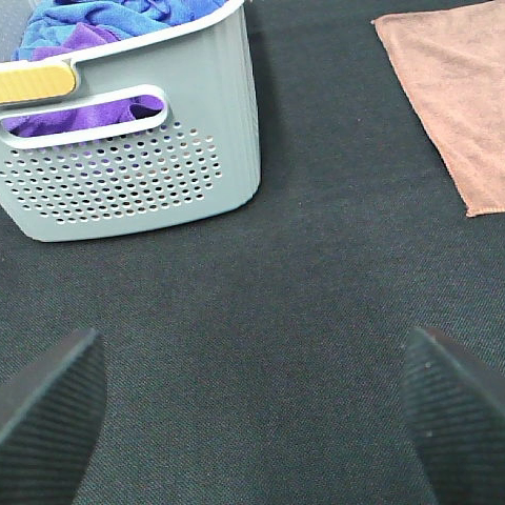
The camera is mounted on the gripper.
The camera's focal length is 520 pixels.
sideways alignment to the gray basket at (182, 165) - 52 millimetres to the left.
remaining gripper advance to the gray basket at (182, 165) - 304 millimetres.
